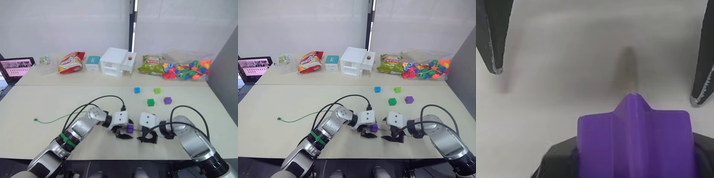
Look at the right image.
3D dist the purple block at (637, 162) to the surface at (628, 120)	1.2 centimetres
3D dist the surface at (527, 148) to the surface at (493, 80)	3.8 centimetres
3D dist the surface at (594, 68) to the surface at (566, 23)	3.0 centimetres
